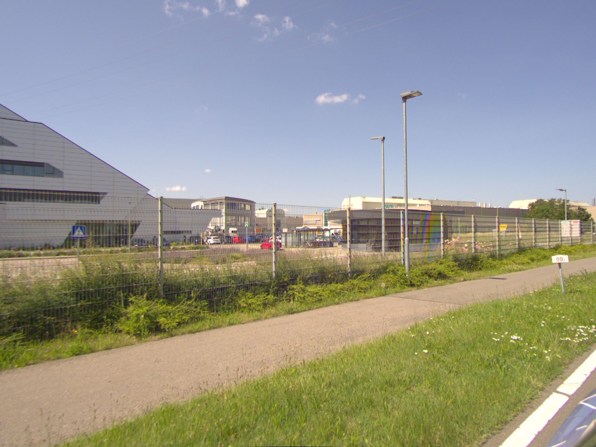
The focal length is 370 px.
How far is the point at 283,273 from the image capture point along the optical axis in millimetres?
8089

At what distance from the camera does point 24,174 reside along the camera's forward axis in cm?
5533

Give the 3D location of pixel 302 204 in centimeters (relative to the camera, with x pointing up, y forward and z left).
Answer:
(42, 859, -10)

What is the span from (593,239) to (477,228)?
1925cm

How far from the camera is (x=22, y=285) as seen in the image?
5.94 meters

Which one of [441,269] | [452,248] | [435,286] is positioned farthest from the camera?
[452,248]

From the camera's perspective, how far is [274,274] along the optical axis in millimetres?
8095

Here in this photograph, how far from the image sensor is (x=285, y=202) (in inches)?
324

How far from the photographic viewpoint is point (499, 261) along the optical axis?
15043mm

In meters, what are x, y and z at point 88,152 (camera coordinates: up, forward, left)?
(11.10, 59.91, 34.14)

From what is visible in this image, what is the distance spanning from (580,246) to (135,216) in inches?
2462

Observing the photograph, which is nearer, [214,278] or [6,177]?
[214,278]

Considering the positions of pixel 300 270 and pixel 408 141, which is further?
pixel 408 141

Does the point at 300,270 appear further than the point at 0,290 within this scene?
Yes

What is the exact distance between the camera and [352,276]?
9.68 metres

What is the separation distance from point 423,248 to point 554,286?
13.5 feet

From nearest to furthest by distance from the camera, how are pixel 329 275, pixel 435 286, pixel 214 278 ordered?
1. pixel 214 278
2. pixel 329 275
3. pixel 435 286

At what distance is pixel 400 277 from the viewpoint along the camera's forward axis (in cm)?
1010

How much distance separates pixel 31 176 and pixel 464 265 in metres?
63.0

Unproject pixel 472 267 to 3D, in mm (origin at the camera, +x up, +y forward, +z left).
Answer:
(-1630, 14360, -6735)

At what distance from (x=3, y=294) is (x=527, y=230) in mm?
20848

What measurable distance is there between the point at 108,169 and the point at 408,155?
62.2m

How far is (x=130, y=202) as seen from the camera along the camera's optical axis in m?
63.4
